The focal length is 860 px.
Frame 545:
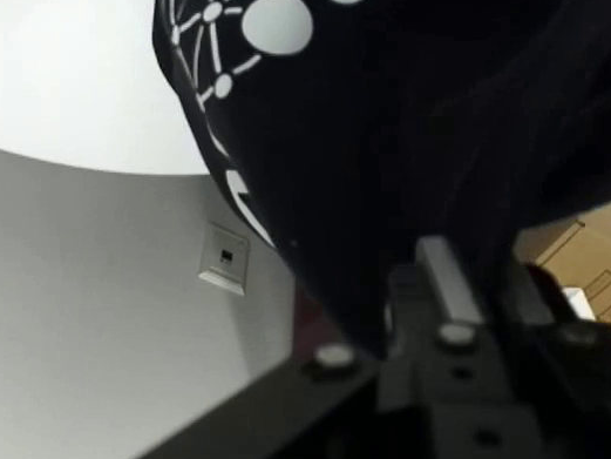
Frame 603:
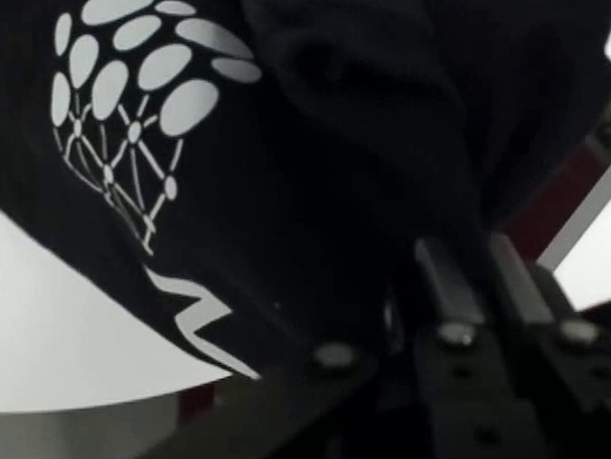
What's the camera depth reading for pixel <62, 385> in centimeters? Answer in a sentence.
The distance between the camera and pixel <62, 385> comes out to 63.1 cm.
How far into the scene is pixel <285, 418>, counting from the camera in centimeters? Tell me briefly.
Pixel <285, 418> appears at a camera distance of 11.0 cm.
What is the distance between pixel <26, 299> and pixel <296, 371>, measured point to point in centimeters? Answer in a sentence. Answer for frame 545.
Pixel <296, 371> lies at a distance from pixel <26, 299> of about 93.4 cm.
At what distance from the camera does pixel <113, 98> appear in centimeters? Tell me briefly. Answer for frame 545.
The distance from the camera to pixel <113, 98> is 73.9 cm.
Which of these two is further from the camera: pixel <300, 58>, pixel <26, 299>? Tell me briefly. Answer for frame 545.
For pixel <300, 58> versus pixel <26, 299>, the deeper object is pixel <26, 299>.
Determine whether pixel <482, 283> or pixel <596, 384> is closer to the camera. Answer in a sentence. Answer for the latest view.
Comparing pixel <482, 283> with pixel <596, 384>, the nearer to the camera is pixel <596, 384>.
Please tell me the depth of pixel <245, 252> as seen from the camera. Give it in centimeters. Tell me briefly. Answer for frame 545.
The camera is separated from pixel <245, 252> by 128.7 cm.
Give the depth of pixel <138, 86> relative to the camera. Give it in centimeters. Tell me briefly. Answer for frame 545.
From the lens, pixel <138, 86> is about 73.1 cm away.
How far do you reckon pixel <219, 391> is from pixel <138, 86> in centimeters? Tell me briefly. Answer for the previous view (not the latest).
Pixel <219, 391> and pixel <138, 86> are 46.6 cm apart.
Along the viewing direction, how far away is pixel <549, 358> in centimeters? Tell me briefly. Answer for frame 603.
The distance between the lens and pixel <549, 358> is 12.5 cm.
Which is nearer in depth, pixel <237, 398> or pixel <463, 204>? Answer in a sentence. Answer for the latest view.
For pixel <237, 398> versus pixel <463, 204>, closer to the camera is pixel <237, 398>.
